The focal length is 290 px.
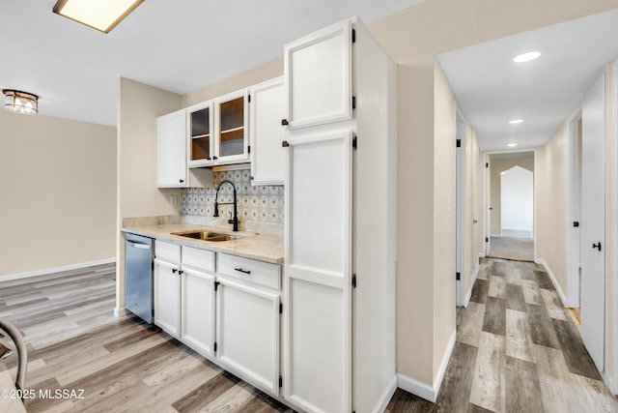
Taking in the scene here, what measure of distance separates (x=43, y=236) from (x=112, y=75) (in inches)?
120

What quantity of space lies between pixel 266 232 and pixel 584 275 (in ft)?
8.68

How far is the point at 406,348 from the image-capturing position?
1905 mm

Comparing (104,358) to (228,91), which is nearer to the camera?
(104,358)

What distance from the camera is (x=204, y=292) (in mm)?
2158

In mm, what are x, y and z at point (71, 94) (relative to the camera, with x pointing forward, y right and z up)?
(3537, -2909, 1374)

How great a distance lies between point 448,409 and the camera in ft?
5.74

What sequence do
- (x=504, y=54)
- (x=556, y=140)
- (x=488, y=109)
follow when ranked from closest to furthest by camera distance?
(x=504, y=54) → (x=488, y=109) → (x=556, y=140)

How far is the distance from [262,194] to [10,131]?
13.4ft

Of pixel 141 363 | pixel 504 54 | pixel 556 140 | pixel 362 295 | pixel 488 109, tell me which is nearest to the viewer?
pixel 362 295

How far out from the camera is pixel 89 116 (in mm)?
4488

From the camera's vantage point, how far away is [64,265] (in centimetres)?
461

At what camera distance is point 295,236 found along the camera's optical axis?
1.61 m

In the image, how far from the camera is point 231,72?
2.90 metres

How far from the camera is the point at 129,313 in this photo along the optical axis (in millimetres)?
3043

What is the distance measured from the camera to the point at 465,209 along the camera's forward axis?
3.30m

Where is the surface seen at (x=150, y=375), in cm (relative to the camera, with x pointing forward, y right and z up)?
(205, -113, -120)

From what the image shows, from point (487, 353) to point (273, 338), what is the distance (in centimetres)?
183

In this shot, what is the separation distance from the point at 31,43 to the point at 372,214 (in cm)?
305

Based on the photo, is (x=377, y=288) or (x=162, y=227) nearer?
(x=377, y=288)

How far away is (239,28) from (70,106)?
3353 mm

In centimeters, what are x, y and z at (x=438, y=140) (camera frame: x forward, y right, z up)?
(190, 86, 43)
